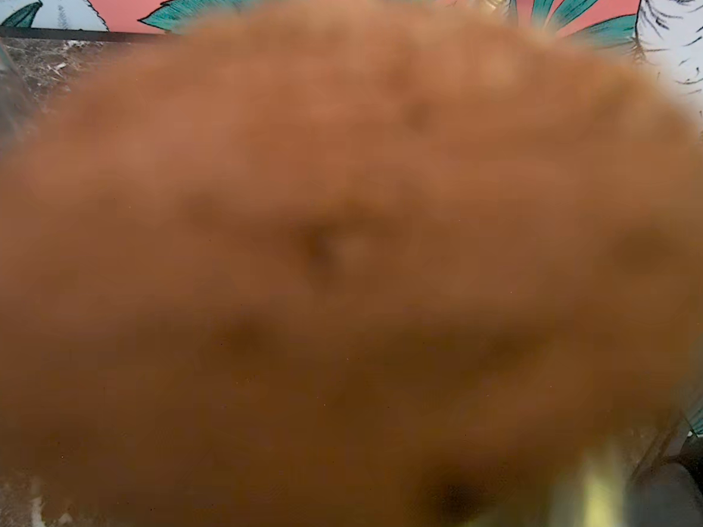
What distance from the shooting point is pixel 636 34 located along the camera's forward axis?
0.542 meters

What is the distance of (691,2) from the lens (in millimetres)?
482

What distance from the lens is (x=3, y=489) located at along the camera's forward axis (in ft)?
0.953

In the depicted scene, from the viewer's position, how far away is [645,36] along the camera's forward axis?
0.534 meters

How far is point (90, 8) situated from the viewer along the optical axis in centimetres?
45.9

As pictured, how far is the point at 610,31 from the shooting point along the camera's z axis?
56.9 cm

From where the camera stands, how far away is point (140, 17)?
0.492 m

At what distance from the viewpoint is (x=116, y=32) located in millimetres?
483
